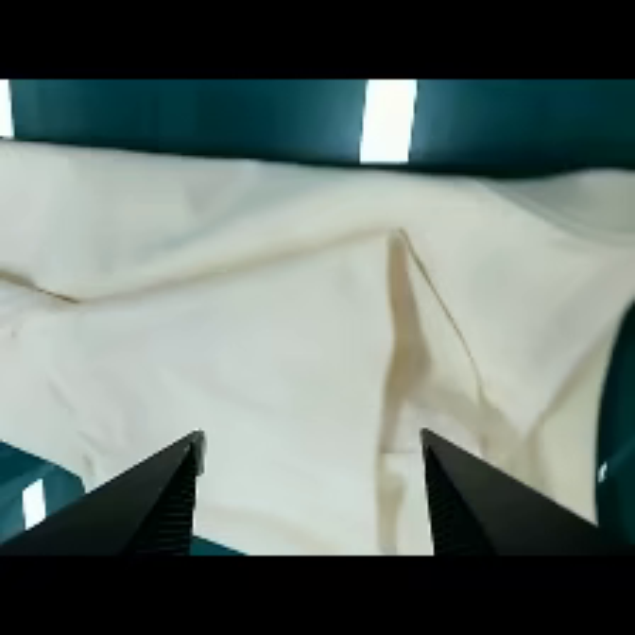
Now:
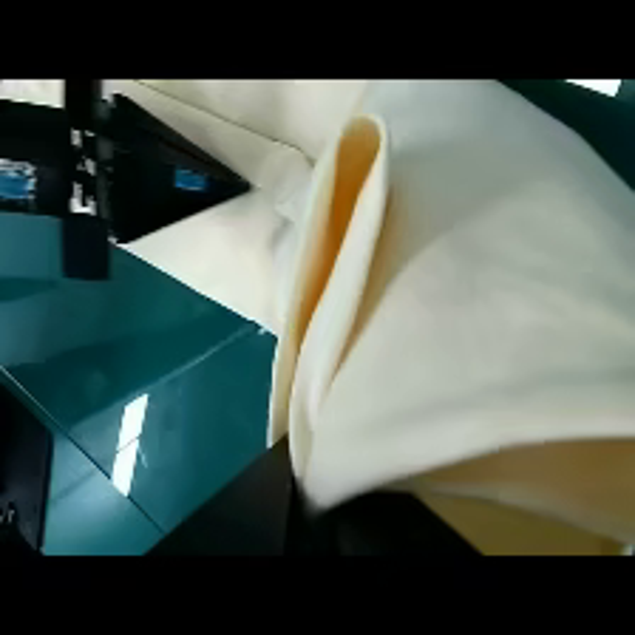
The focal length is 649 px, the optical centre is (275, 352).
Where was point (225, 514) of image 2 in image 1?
on the gripper
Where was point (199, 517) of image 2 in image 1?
on the gripper
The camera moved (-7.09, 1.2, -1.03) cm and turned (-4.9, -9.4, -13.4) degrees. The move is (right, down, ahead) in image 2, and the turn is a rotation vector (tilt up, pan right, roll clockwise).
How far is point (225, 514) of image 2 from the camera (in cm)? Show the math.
In image 1: it moves with the camera, so can't triangulate
Estimated depth ≈ 11.7 cm
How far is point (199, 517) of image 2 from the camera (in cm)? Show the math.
In image 1: it moves with the camera, so can't triangulate
Estimated depth ≈ 11.7 cm
